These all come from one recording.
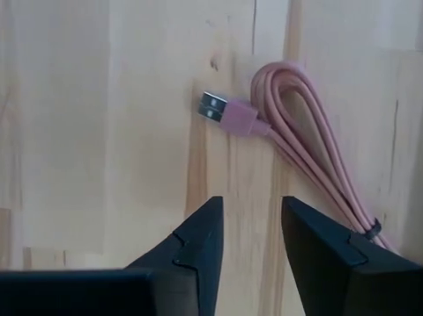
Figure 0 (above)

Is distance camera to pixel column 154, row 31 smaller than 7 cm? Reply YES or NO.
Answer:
NO
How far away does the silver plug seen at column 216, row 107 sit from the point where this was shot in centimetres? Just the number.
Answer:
13.5
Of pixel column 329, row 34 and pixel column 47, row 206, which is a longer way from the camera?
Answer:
pixel column 47, row 206
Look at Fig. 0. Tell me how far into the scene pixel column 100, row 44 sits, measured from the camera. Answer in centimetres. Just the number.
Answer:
14.5
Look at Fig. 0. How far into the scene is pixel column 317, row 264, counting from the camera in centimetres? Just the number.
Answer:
7.1
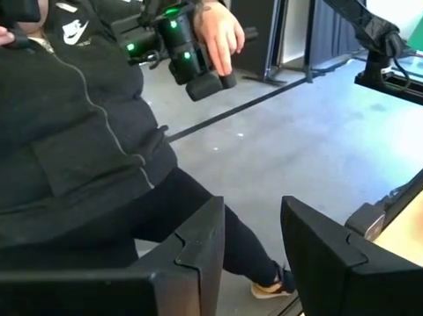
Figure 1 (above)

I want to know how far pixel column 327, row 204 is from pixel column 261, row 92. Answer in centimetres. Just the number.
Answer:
136.9
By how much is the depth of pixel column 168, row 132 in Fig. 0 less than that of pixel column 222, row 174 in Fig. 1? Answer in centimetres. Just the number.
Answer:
158.6
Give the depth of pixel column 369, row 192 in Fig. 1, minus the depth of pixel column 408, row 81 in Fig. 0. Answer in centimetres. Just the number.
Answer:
139.0
